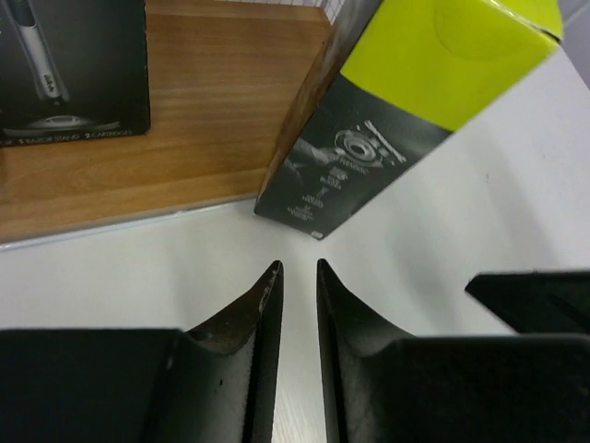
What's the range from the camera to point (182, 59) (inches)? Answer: 11.0 in
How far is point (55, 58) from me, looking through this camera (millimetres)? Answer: 170 mm
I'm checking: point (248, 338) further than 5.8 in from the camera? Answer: No
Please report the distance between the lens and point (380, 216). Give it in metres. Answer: 0.305 m
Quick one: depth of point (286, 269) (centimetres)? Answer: 25.8 cm
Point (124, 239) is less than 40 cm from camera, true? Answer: Yes
